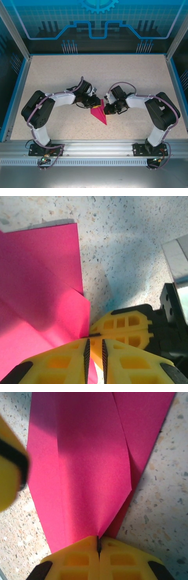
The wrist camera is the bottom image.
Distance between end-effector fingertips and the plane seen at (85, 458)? 5.2 cm
